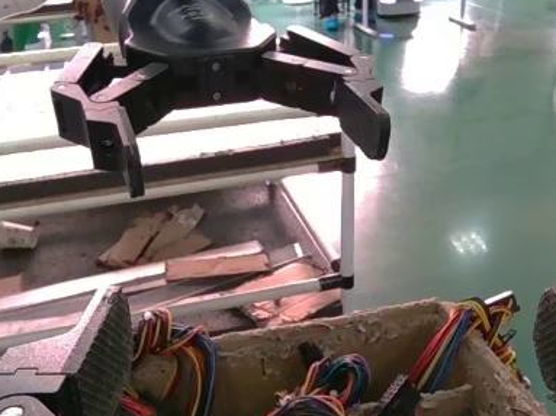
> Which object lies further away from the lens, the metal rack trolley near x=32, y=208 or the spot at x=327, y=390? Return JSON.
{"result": "metal rack trolley near x=32, y=208"}
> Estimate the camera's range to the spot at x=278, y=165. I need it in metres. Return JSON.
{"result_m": 1.174}
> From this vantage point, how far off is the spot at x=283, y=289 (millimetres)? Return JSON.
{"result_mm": 1324}
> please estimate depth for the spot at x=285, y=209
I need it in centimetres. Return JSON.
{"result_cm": 175.8}
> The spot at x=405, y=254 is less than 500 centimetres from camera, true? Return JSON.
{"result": true}
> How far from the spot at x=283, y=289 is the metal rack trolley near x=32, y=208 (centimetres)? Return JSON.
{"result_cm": 51.9}
